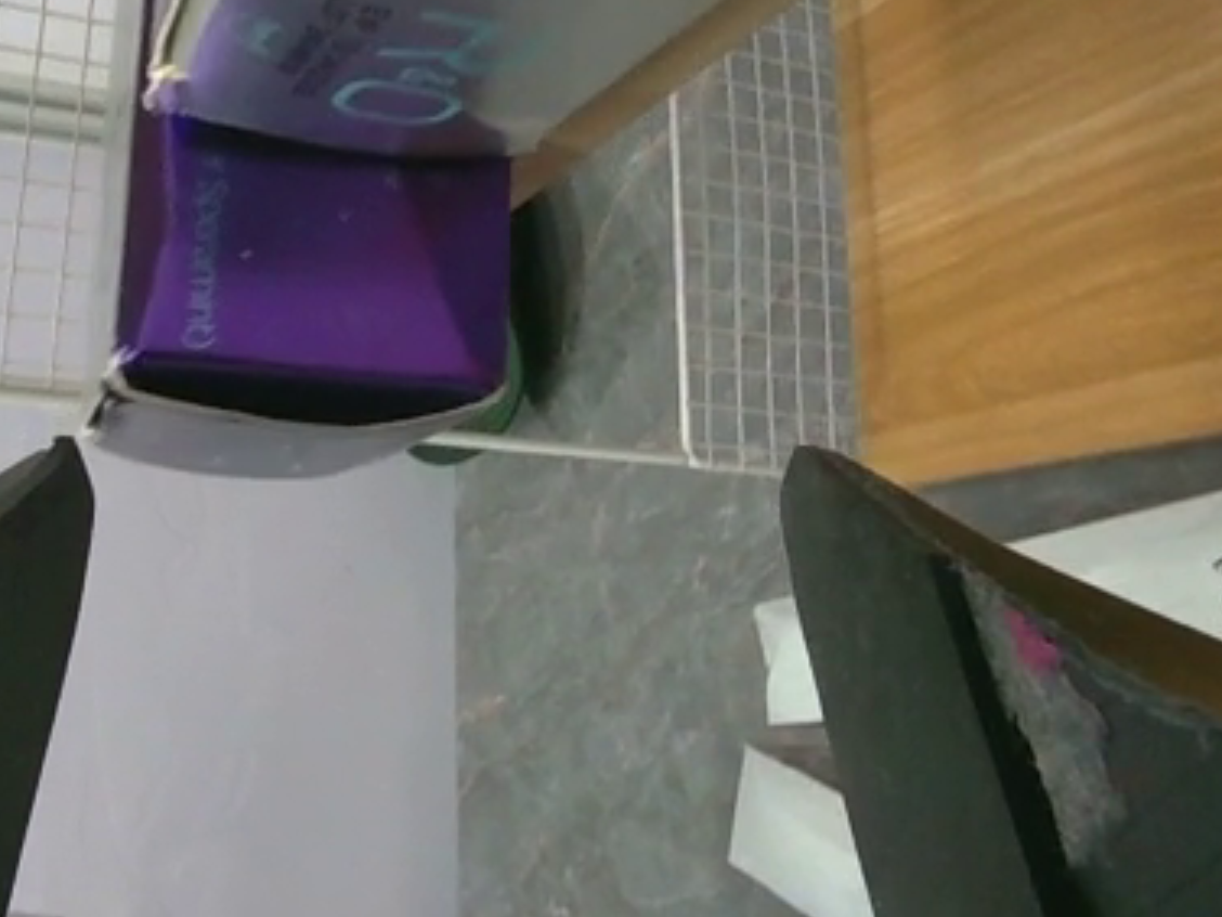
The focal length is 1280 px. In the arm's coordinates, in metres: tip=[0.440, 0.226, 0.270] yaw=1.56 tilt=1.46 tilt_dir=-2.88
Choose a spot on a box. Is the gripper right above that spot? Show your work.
Box: pixel (310, 317)
Spot straight below the gripper: (436, 479)
Offset right in the picture ≈ 0.028 m, ignoring height (the point only appears left of the landing spot because of the viewpoint)
Offset up in the picture ≈ 0.006 m
Picture right, in the arm's axes = (cos(yaw), sin(yaw)) = (cos(1.56), sin(1.56)) = (0.011, 1.000)
Picture up, in the arm's axes = (-sin(yaw), cos(yaw)) = (-1.000, 0.011)
Move = offset right × picture right + offset up × picture up = 0.028 × (0.011, 1.000) + 0.006 × (-1.000, 0.011) = (-0.006, 0.028) m
New position = tip + move = (0.440, 0.226) + (-0.006, 0.028) = (0.434, 0.254) m
Distance to move = √((-0.006)² + 0.028²) = 0.029 m
Lined up (within 0.02 m)? 0.029 ≥ 0.02, so no
